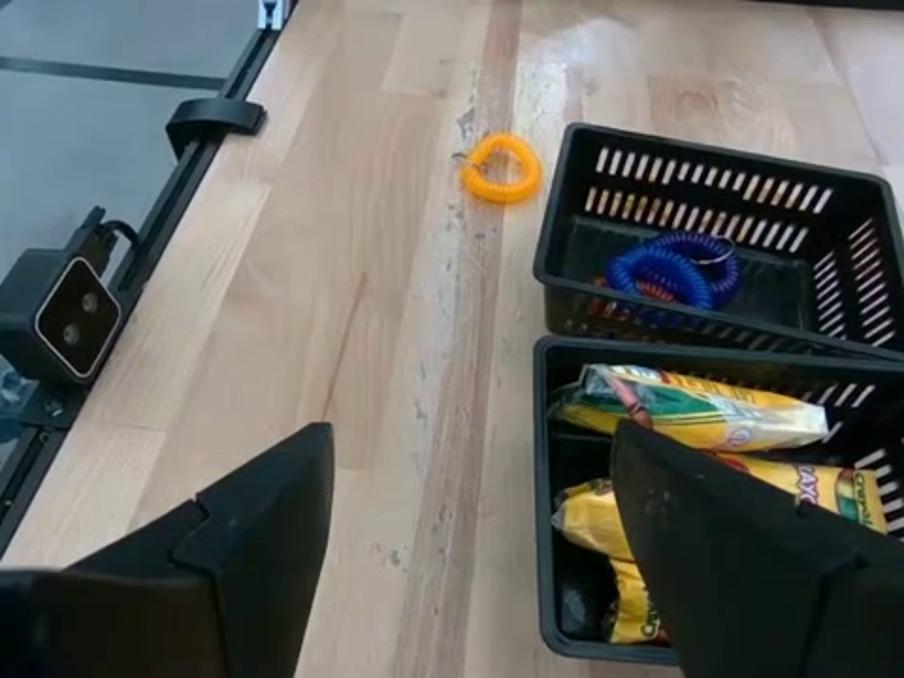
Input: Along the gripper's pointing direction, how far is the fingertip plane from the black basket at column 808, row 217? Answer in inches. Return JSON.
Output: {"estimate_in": 8.7}
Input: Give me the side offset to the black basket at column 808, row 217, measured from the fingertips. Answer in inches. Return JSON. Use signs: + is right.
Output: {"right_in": 7.7}
